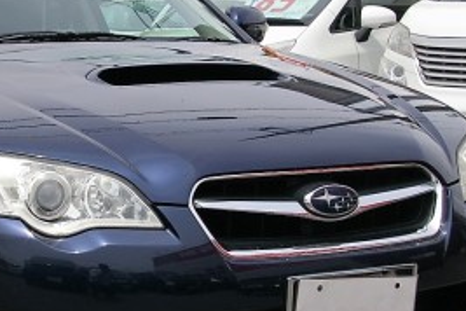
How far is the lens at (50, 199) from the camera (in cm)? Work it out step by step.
Endpoints: (48, 172), (48, 220)
True span ≈ 9.9 cm
Span in the image = 220 - 172 = 48 px
Focal length ≈ 1210 px
Distance from the camera = focal length · true span / span in the image = 1210 · 9.9 / 48 = 249.6 cm
